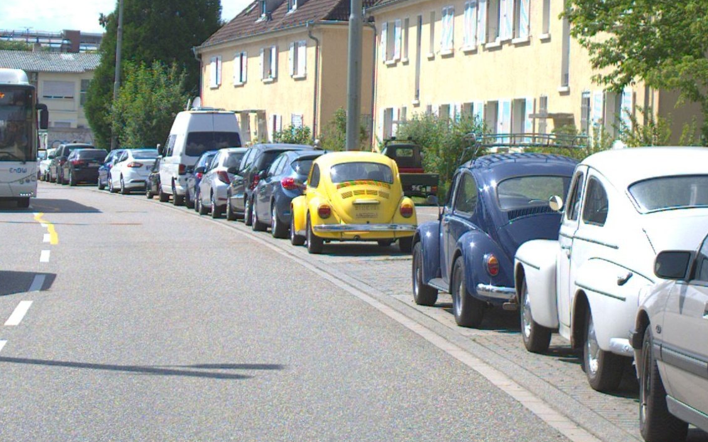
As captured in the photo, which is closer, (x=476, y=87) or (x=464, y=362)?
(x=464, y=362)

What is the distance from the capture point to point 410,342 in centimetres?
1712

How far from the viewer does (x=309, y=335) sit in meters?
17.7

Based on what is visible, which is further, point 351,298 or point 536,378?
point 351,298

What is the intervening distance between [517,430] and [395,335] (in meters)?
5.88

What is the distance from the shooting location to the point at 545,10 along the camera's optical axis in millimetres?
56524

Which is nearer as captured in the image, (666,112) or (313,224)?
(313,224)

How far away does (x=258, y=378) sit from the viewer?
568 inches

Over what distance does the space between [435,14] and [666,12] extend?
3188cm

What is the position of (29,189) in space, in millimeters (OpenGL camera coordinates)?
(-7689, 741, -50778)

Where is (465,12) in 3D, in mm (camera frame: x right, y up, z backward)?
(3379, 6285, -65182)

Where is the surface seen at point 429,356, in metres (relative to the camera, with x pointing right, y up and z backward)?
(0.56, -0.99, -15.95)

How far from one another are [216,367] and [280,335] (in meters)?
2.58

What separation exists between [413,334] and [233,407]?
531 centimetres

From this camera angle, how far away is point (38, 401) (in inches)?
514

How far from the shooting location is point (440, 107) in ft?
225

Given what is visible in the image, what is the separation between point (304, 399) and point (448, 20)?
55142mm

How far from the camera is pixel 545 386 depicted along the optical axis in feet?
45.5

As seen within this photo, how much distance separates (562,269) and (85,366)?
11.3ft

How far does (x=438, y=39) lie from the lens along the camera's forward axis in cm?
6918

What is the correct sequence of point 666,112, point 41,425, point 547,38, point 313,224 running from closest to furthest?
point 41,425, point 313,224, point 666,112, point 547,38

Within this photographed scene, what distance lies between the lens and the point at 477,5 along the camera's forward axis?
63934 mm

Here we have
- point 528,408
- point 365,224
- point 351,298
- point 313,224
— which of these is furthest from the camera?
point 313,224
